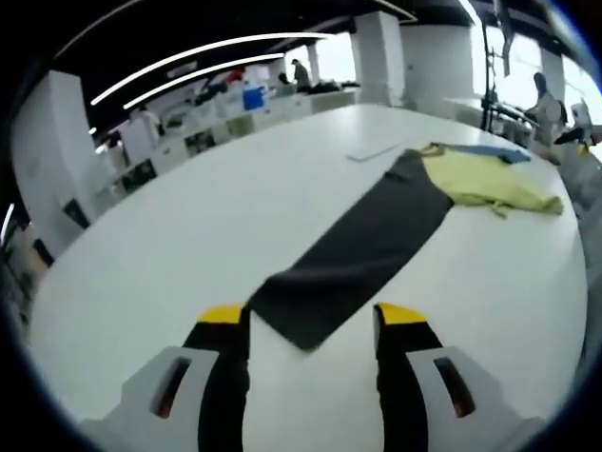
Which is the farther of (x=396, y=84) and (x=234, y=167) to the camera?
(x=396, y=84)

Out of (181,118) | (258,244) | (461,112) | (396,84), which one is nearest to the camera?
(258,244)

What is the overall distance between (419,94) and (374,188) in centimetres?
489.5

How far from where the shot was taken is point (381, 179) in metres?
0.340

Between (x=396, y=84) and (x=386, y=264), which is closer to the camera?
(x=386, y=264)

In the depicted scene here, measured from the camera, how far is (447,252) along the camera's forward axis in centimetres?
19.5

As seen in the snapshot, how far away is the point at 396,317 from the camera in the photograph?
8.8 centimetres

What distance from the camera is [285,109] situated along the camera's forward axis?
206.3cm

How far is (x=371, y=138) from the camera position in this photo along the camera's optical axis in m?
0.522

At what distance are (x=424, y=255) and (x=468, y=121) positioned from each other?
2281 mm

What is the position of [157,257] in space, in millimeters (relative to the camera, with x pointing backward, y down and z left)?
(-286, 56, 253)

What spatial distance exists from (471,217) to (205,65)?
6761 millimetres

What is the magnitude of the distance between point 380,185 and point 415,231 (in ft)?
0.408

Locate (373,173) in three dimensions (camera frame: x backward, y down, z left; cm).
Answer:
(-36.4, -10.1, -13.9)

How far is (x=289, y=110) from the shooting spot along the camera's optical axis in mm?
2093

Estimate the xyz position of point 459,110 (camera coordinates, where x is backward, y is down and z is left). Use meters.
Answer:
(-1.386, -1.231, -1.691)

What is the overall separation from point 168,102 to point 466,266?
6.742m

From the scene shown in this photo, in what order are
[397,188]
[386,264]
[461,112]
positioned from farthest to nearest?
1. [461,112]
2. [397,188]
3. [386,264]

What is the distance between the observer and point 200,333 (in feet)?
0.243

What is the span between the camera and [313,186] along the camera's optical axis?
36.3 cm

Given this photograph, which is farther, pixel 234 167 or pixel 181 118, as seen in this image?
pixel 181 118

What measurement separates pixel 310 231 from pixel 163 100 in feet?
21.653

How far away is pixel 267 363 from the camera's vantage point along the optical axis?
14.8 centimetres
